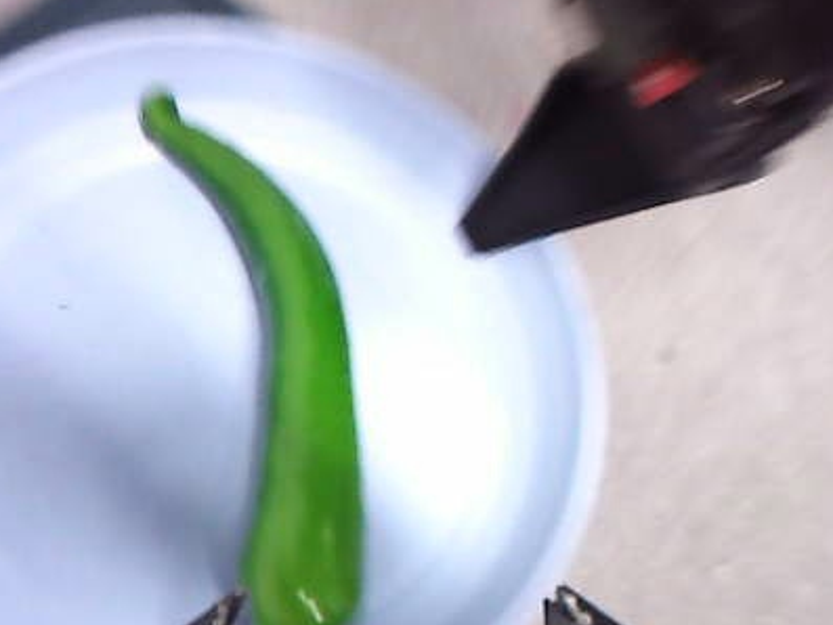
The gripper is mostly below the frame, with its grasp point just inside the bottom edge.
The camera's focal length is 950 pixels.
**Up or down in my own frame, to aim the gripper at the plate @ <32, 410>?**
Down.

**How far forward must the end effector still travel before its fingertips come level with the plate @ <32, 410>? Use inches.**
5.8 in.

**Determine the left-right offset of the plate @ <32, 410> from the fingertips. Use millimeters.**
Left 107 mm.

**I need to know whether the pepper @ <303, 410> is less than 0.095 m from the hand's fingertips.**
No.

